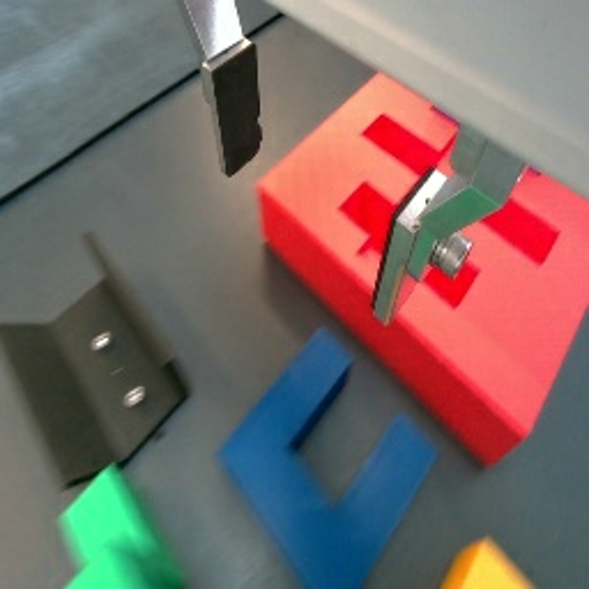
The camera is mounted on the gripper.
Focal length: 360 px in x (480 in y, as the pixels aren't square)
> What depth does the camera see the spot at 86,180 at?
38 centimeters
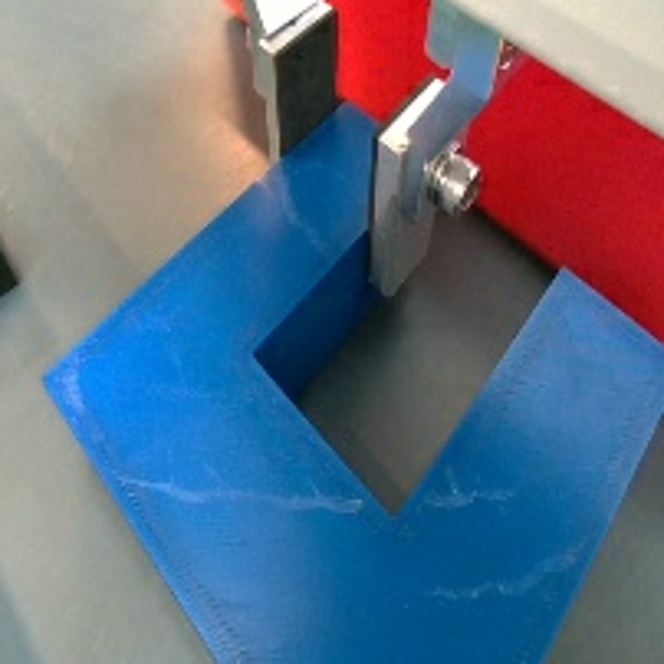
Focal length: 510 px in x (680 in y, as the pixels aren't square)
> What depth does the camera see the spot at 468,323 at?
15 centimeters
